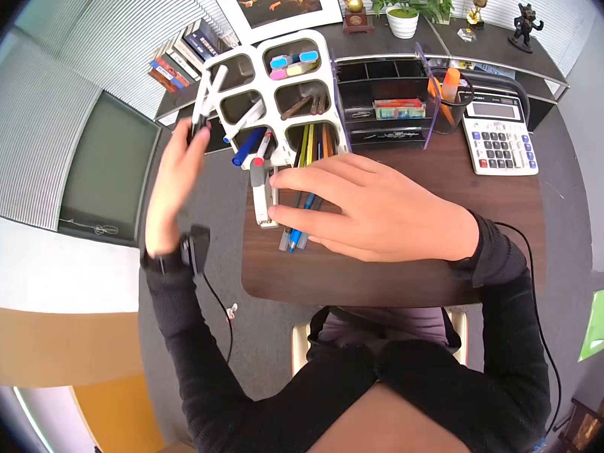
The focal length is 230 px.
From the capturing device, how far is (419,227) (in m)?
0.15

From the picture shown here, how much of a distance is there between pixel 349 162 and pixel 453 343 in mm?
603

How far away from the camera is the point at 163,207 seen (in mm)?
229

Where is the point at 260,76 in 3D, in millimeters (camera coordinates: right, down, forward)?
(-65, -226, 294)

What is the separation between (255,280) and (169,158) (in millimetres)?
268

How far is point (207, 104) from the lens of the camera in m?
0.24

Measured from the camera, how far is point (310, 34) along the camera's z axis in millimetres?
236

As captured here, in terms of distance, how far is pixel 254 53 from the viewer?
0.27 m

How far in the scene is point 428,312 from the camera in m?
0.47

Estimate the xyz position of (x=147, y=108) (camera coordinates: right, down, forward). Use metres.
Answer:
(-1.396, -1.032, 1.530)

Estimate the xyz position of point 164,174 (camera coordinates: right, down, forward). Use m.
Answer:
(-0.156, -0.057, 0.225)

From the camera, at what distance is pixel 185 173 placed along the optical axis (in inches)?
9.08

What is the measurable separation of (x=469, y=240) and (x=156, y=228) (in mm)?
329

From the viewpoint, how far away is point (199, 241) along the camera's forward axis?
11.31 inches

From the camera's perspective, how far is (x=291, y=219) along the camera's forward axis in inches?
6.48

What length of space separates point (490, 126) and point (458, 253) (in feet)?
1.03
